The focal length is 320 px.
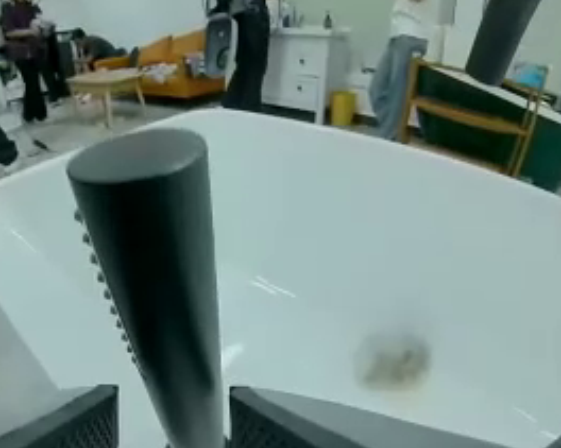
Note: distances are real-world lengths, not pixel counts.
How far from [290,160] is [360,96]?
7.585ft

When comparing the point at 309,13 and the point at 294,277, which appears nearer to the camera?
the point at 294,277

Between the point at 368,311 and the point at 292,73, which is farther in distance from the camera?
the point at 292,73

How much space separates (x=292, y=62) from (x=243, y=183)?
6.401ft

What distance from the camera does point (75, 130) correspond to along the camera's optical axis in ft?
7.823

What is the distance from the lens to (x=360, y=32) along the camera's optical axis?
103.81 inches

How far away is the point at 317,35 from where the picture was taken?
2.241 meters

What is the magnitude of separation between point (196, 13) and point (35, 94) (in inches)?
77.61

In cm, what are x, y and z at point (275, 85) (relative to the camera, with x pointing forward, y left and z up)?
(257.9, 0.6, 112.9)

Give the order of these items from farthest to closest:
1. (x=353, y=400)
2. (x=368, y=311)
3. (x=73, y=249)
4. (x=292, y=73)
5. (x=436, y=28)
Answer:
(x=292, y=73) → (x=436, y=28) → (x=368, y=311) → (x=353, y=400) → (x=73, y=249)

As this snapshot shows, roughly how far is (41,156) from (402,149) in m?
2.342

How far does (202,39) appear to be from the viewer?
300.1 cm

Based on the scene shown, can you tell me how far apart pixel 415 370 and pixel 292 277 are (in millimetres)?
369

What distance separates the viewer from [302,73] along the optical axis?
244.1cm

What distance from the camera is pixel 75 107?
2.842 meters

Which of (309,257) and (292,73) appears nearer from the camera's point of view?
(309,257)

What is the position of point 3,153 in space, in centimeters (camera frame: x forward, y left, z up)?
(156.3, 177.5, 49.1)

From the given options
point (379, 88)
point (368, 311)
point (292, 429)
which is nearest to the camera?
point (292, 429)

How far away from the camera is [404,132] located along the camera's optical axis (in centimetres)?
190.6

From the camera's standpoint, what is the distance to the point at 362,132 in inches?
103.60

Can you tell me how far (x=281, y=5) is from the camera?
2.565m

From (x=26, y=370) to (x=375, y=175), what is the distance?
1.040 m

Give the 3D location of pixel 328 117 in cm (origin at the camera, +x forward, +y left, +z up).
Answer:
(280.3, -43.4, 90.8)
